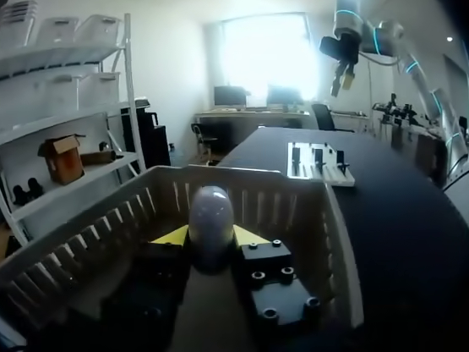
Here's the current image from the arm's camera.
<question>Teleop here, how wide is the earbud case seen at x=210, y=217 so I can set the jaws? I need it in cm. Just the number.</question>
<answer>2.5</answer>
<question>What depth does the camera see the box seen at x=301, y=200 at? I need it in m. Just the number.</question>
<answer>0.185</answer>
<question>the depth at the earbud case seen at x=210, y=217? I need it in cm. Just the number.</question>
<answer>9.1</answer>
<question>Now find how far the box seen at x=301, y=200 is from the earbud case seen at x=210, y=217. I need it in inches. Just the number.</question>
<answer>5.6</answer>
